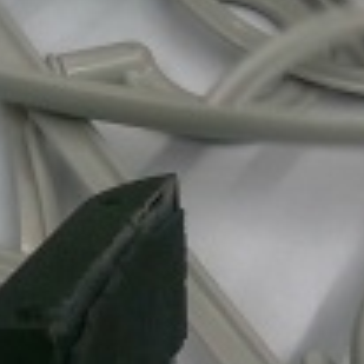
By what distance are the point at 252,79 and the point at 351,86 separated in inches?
1.16

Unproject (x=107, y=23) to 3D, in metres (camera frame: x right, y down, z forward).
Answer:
(-0.021, -0.049, 0.247)

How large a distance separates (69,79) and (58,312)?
152 millimetres

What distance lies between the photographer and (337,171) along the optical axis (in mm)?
215

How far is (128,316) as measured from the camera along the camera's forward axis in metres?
0.084

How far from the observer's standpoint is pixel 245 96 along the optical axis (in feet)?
0.740

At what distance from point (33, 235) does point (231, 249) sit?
0.048 meters

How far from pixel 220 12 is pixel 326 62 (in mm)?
38

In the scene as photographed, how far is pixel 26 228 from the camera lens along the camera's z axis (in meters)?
0.202

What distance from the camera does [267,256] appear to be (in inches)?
7.90

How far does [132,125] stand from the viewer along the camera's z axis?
0.724 ft

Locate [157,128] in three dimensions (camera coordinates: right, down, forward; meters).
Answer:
(-0.006, -0.015, 0.220)

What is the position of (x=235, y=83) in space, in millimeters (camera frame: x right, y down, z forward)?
(16, -29, 229)

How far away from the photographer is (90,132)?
0.215 m

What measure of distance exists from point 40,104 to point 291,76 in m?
0.071

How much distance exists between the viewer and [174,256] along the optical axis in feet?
0.322

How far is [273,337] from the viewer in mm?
189
